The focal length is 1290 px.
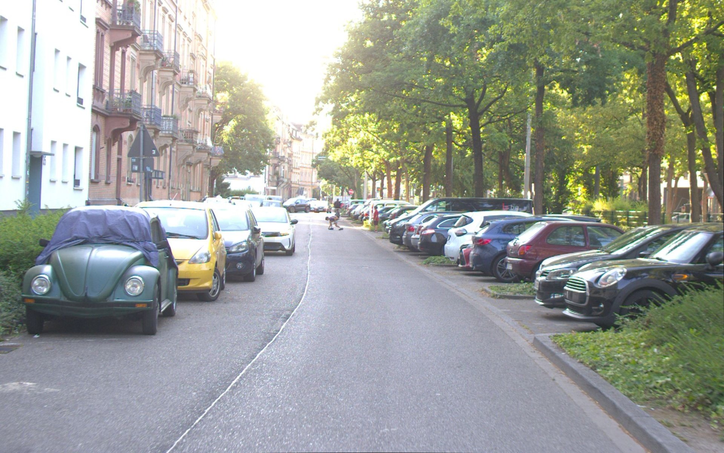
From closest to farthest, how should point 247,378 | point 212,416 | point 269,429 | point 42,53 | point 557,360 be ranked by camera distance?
point 269,429, point 212,416, point 247,378, point 557,360, point 42,53

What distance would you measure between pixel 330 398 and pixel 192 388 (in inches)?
51.2

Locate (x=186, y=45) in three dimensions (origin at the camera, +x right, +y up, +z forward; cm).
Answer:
(-1037, 1050, 7748)

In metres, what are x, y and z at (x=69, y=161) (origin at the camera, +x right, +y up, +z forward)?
(-9.68, 2.00, 43.10)

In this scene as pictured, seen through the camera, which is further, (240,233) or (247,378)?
(240,233)

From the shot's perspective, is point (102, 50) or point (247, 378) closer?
point (247, 378)

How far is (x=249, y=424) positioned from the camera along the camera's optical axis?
9.12 metres

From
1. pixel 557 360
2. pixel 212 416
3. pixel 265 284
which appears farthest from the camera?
pixel 265 284

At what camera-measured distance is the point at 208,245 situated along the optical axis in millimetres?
20043

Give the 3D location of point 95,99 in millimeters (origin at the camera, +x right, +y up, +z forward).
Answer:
(-9795, 4494, 47910)

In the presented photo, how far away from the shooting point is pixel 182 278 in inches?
674

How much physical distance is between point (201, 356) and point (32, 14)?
84.6 feet

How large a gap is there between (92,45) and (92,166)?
4.54 meters

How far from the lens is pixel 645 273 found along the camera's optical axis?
52.0 ft

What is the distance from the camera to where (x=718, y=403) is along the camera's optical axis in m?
9.44

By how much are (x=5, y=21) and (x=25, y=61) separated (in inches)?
96.8

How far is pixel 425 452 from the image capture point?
27.2 ft

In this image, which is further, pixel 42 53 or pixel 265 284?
pixel 42 53

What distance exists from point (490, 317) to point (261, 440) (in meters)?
10.9

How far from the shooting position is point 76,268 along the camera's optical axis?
14.8m

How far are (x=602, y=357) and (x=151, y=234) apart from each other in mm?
6116

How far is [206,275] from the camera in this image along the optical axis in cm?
1957

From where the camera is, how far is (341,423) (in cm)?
933
